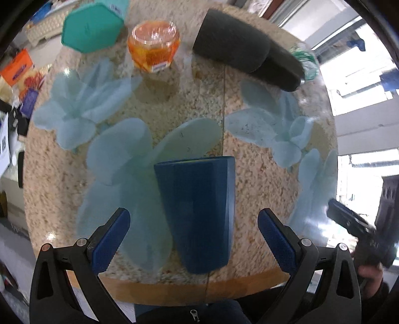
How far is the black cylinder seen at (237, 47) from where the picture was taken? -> approx. 146 millimetres
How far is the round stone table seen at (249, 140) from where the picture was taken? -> approx. 204 millimetres
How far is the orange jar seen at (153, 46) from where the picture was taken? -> approx. 127 millimetres
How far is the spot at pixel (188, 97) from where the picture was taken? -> approx. 188 millimetres
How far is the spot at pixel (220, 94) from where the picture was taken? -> approx. 197 millimetres
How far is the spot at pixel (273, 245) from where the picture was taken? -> approx. 83 millimetres
